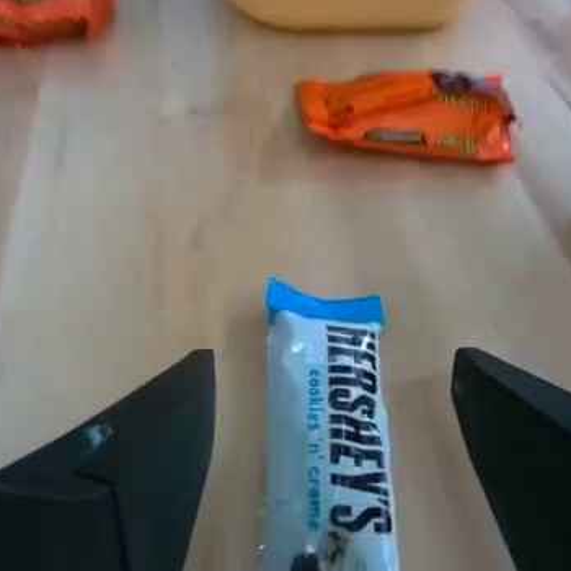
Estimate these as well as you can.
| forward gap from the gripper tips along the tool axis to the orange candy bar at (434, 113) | 104 mm |
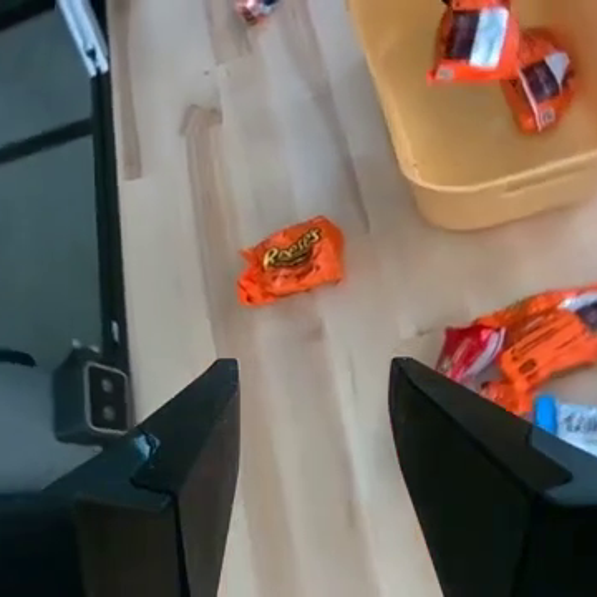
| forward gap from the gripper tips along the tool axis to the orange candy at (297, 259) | 244 mm |
